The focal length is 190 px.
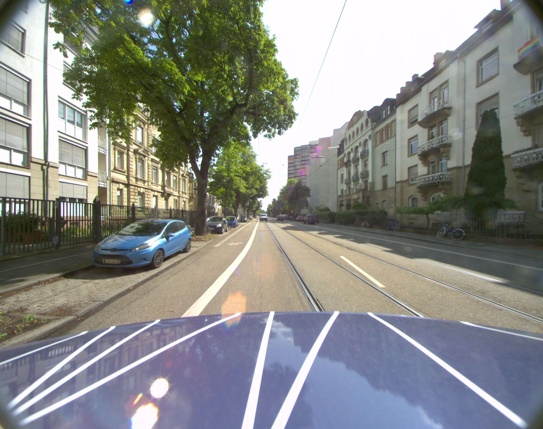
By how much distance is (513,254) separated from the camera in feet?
27.0

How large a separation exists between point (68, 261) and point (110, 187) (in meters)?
14.5

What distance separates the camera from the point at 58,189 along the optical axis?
13139 mm

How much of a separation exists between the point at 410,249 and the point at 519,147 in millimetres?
12616

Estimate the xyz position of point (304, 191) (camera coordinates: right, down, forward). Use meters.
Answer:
(10.11, -7.99, 61.26)

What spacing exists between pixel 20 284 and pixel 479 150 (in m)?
19.7

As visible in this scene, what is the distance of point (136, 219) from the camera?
12465 mm

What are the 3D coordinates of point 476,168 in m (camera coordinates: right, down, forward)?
(11.83, -2.78, 11.04)

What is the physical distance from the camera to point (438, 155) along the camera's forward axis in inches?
749

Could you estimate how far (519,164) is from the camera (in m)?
12.8

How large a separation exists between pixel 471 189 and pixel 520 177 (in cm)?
481

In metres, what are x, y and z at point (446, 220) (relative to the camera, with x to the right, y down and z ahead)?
(16.23, 0.31, 17.76)

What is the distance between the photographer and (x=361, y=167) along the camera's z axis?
33.4m

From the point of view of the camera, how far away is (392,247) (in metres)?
9.98

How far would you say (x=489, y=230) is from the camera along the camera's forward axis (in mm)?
10912

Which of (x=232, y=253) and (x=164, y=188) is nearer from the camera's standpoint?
(x=232, y=253)

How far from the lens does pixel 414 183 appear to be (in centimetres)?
2240

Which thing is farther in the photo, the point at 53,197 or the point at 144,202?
the point at 144,202

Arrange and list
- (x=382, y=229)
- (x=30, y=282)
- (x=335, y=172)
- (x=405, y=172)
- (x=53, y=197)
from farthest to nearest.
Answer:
1. (x=335, y=172)
2. (x=405, y=172)
3. (x=382, y=229)
4. (x=53, y=197)
5. (x=30, y=282)

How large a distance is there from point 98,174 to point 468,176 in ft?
89.5

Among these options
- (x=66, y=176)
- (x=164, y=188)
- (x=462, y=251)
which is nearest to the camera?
(x=462, y=251)

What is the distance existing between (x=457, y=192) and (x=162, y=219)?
25.9 meters

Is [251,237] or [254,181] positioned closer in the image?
[251,237]
